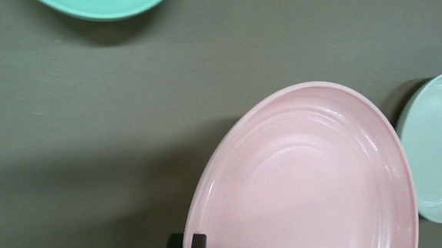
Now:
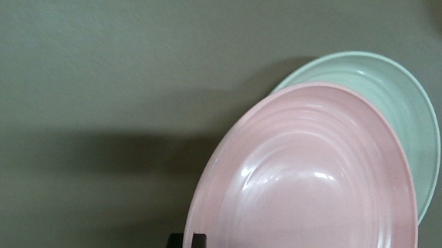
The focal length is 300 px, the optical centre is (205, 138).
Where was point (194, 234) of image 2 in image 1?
on the gripper
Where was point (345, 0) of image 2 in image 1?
[426, 39]
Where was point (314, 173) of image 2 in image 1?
out of view
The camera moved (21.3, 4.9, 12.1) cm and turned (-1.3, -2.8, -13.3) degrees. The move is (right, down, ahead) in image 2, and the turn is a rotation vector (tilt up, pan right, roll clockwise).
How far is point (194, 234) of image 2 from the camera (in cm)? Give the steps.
In image 1: it moves with the camera, so can't triangulate
Depth ≈ 16.0 cm
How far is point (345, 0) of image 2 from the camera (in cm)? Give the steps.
In image 1: (426, 39)
Lens distortion: small
Without the rotation = (426, 39) rotated by (1.3, 2.8, 13.3) degrees = (470, 85)
Shift in x = 470 - 345 = 125 px
Pixels from centre = 470 - 205 = 265 px
Depth = (focal length * move right - pixels from centre * move ahead) / shift = (300 * 21.3 - 265 * 12.1) / 125 = (6390 - 3206.5) / 125 = 3183.5 / 125 = 25.5 cm
